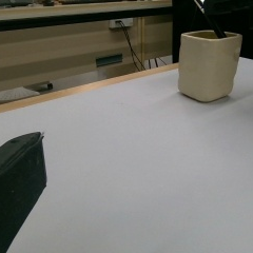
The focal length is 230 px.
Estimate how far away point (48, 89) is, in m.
2.19
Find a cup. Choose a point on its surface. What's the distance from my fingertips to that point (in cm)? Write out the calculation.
Where the fingertips would meet: at (148, 141), depth ~ 11.4 cm
Cup: at (210, 65), depth ~ 36.9 cm
Forward = object depth - fingertip depth = 36.9 - 11.4 = 25.5 cm
Right of the fingertips ~ 12.2 cm
Down from the fingertips ~ -10.6 cm
Straight-line distance = sqrt(forward**2 + right**2 + down**2) = sqrt(25.5**2 + 12.2**2 + (-10.6)**2) = 30.2 cm
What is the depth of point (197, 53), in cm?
37.0
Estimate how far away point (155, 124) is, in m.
0.35
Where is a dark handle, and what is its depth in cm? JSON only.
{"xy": [210, 21], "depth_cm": 37.8}
